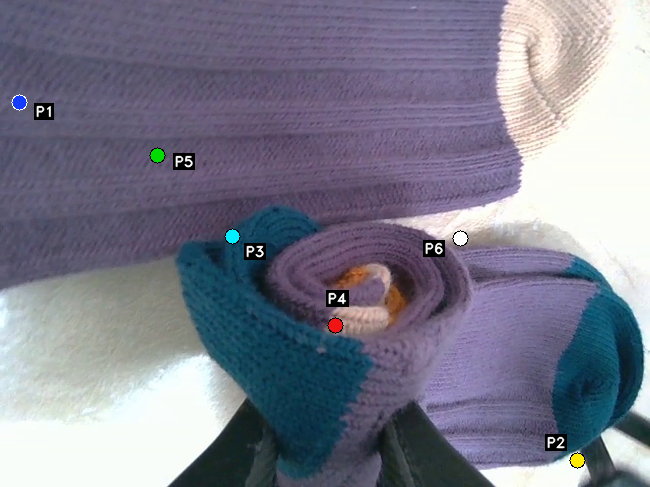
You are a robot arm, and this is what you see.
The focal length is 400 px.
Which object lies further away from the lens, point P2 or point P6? Point P2.
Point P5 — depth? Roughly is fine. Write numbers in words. Seventy-five millimetres.
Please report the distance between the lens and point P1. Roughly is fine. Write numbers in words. Sixty-four millimetres.
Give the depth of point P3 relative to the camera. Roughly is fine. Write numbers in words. Seventy-nine millimetres.
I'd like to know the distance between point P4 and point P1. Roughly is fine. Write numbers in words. Sixty-four millimetres.
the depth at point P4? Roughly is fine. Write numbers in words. Sixty-nine millimetres.
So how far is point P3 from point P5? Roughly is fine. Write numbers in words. Twenty-one millimetres.
